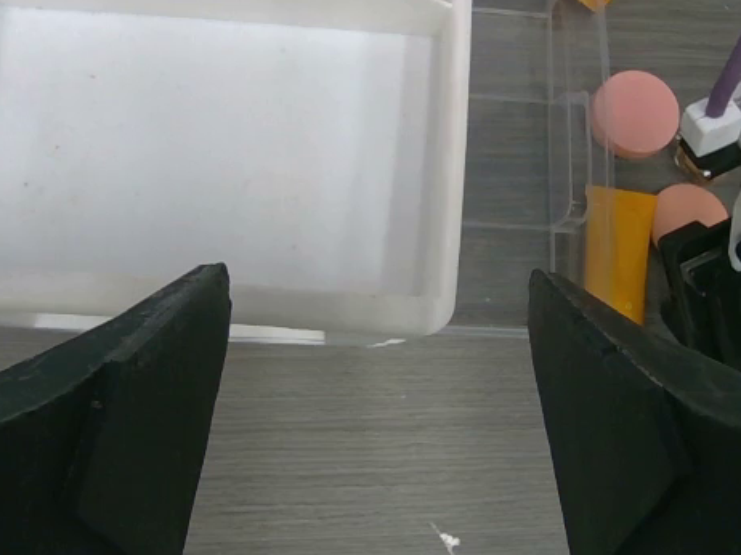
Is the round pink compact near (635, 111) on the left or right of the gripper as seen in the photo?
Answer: right
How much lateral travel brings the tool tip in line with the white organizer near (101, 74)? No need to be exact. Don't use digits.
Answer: eighty-seven millimetres to the left
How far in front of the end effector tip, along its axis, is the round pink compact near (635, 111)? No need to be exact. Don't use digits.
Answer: two hundred forty-two millimetres
